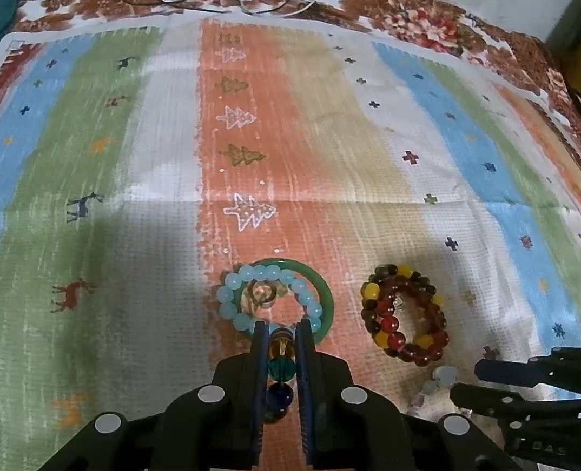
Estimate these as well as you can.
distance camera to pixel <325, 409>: 74 millimetres
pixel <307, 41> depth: 498 millimetres
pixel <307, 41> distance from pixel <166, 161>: 367 millimetres
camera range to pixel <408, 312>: 253 millimetres
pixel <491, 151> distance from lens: 435 millimetres
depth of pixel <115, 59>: 376 millimetres
